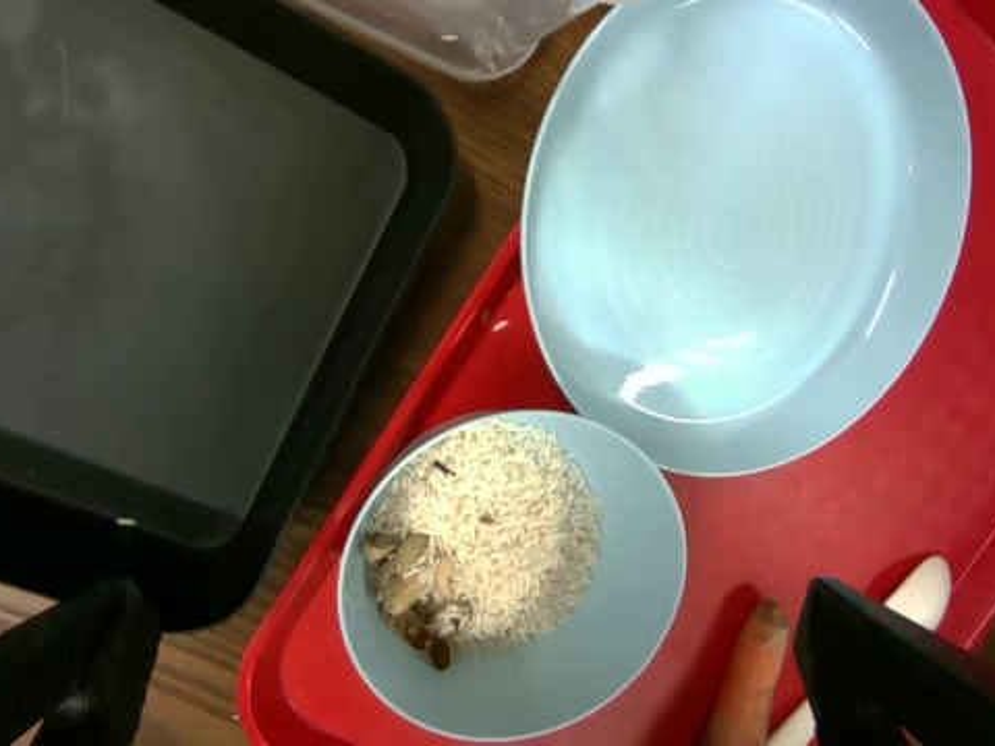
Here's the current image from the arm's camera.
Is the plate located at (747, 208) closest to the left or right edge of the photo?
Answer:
Right.
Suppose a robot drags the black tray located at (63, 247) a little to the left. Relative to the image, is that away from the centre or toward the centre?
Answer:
Away from the centre.
